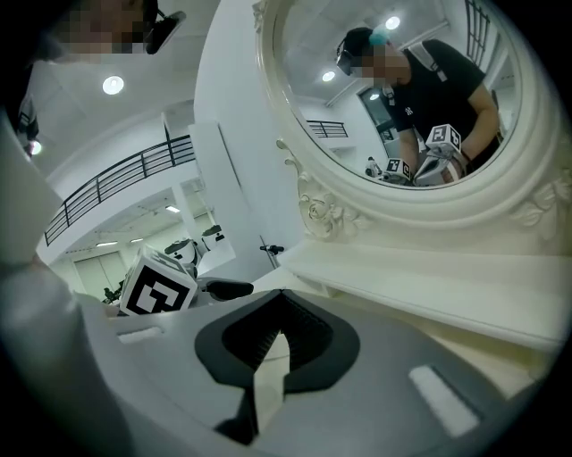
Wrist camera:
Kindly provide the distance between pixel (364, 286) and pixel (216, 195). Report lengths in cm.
103.5 cm.
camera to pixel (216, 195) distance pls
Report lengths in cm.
93.9 cm.
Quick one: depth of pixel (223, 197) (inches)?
37.7 in.
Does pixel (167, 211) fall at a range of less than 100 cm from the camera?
No.
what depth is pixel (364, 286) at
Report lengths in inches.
6.5 in.
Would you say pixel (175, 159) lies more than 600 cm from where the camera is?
No.
